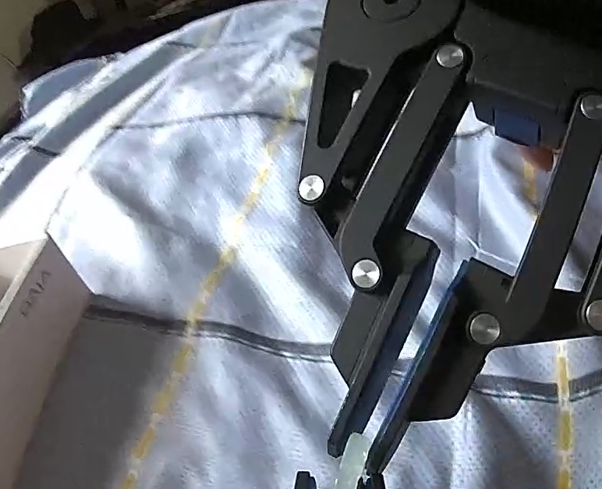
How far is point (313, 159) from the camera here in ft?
0.42

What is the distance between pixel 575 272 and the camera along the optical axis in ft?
0.55

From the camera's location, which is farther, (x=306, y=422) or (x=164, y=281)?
(x=164, y=281)

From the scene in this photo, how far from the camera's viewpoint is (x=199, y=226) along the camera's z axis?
257 millimetres

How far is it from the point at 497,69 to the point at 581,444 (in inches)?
4.54

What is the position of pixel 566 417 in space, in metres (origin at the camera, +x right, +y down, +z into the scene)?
(0.089, 0.054, 0.135)

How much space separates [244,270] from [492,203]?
123 mm

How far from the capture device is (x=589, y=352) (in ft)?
0.45

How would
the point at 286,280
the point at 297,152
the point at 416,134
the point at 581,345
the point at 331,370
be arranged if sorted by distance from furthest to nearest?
1. the point at 297,152
2. the point at 286,280
3. the point at 331,370
4. the point at 581,345
5. the point at 416,134

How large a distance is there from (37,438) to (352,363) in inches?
5.99

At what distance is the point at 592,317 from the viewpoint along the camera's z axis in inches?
3.66

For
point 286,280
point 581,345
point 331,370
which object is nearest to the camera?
point 581,345

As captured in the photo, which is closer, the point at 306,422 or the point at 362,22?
the point at 362,22

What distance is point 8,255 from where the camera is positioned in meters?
0.22

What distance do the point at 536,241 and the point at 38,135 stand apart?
441 millimetres

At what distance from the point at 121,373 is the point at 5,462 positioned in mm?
67

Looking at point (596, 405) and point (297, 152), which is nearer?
point (596, 405)

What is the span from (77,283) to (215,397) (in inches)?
4.07

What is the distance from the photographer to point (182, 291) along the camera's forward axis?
0.22 m

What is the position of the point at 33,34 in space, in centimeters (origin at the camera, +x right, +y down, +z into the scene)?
(-83.7, -72.2, 126.0)

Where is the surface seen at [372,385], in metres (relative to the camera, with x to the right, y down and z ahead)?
(0.017, 0.034, 0.113)

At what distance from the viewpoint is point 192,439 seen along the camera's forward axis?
0.535 ft

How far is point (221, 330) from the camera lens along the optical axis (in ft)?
0.65
